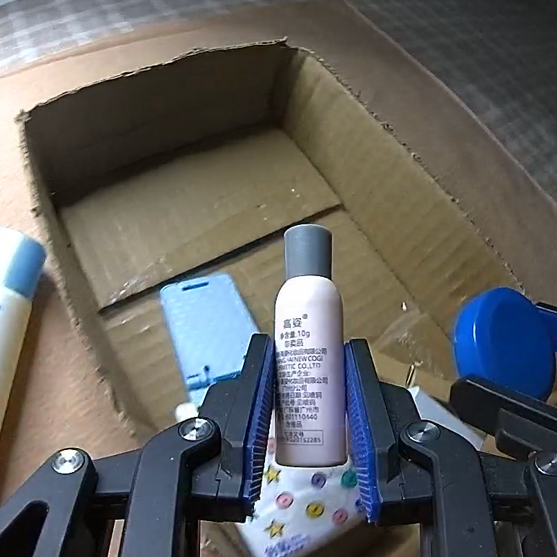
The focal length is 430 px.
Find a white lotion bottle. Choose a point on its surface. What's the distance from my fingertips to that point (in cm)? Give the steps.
Where the fingertips would meet: at (306, 343), depth ≈ 13.1 cm
White lotion bottle: at (312, 437), depth ≈ 10.2 cm
Forward = object depth − fingertip depth = 10.2 − 13.1 = -2.9 cm
Right of the fingertips ≈ 0.2 cm
Down from the fingertips ≈ 1.8 cm
Distance = √(forward² + right² + down²) = √((-2.9)² + 0.2² + 1.8²) = 3.4 cm
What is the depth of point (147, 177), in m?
0.239
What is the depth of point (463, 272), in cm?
20.8
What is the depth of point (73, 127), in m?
0.197
